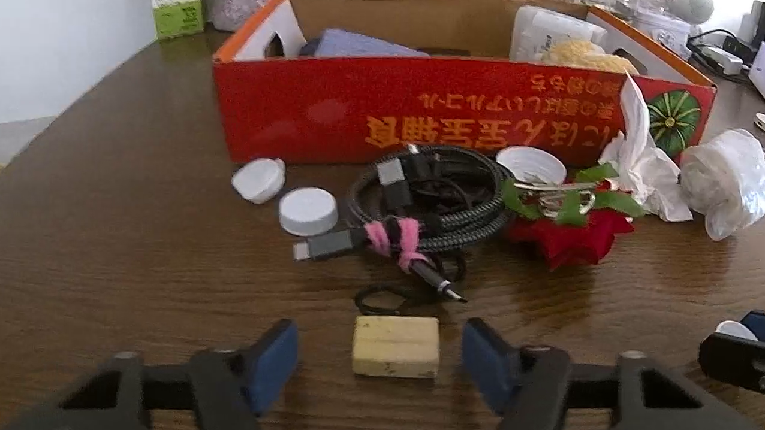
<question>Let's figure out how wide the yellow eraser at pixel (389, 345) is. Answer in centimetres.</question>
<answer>About 3.2 cm</answer>
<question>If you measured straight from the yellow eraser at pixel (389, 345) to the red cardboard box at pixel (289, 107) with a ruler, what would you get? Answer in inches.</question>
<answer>About 5.9 in</answer>
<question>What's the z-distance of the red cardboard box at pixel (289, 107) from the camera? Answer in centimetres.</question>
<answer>About 24.7 cm</answer>
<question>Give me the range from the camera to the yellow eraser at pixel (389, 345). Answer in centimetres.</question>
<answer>About 16.0 cm</answer>
